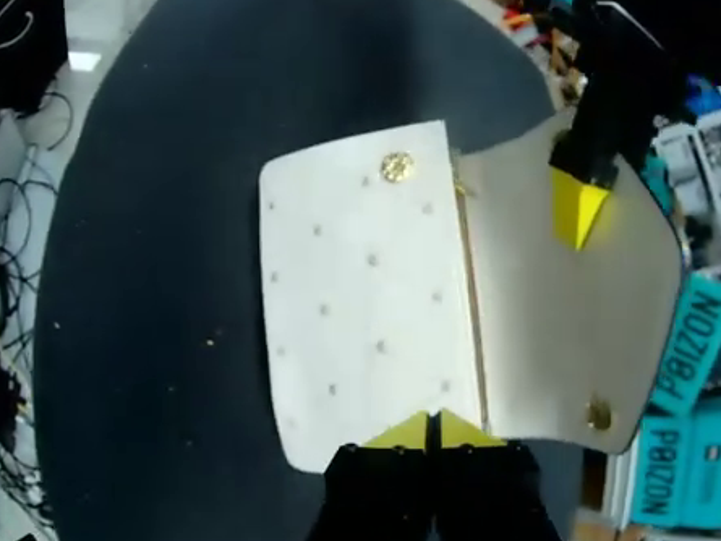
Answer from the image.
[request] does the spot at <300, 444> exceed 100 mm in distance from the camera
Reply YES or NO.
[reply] YES
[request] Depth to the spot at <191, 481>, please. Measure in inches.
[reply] 7.6 in
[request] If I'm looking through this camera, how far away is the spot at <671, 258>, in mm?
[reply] 102 mm
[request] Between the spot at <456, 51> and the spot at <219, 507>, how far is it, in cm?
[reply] 61.3 cm
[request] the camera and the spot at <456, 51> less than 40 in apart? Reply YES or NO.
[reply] YES
